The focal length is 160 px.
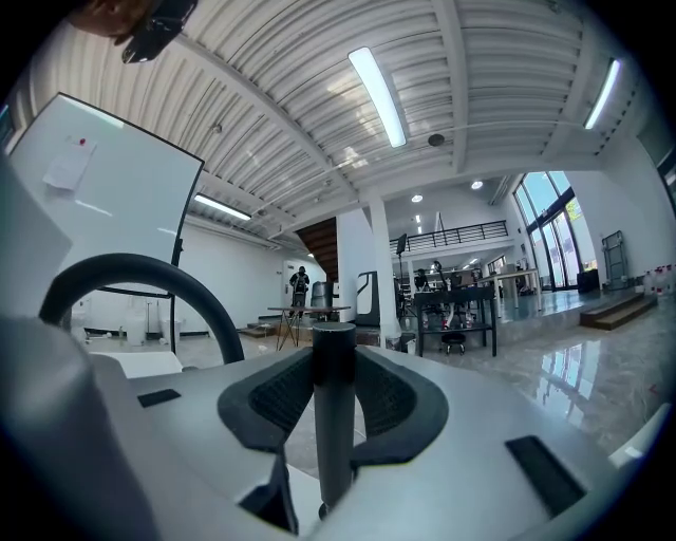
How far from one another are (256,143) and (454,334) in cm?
385.5

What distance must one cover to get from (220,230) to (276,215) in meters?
1.556

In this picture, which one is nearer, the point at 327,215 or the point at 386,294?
the point at 386,294

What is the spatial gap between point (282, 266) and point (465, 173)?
5.372 metres

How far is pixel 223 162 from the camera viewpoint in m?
1.952

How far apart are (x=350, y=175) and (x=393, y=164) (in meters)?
0.771

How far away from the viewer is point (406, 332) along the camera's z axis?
2.193 meters

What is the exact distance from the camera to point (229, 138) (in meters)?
1.588

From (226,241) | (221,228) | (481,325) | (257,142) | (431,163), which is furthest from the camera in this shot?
(226,241)

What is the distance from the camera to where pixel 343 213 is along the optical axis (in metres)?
3.609

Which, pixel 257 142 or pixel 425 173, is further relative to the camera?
pixel 425 173

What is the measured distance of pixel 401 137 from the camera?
1480mm

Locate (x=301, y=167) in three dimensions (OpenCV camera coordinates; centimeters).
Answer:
(-58.8, -166.2, 234.3)

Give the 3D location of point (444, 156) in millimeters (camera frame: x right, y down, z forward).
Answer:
(1747, -1828, 2012)

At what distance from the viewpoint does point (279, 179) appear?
2.551m

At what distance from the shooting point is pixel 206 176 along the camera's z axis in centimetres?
209.0

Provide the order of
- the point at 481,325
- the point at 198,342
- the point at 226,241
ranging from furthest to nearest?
the point at 226,241, the point at 198,342, the point at 481,325

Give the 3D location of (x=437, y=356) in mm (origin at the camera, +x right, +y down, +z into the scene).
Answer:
(1306, 1147, 1724)

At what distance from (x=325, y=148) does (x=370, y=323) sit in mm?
3013

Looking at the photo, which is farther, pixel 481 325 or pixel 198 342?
pixel 198 342

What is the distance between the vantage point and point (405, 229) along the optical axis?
697.1 centimetres

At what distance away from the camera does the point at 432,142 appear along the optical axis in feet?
4.739

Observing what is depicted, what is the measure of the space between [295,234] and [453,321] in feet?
13.947
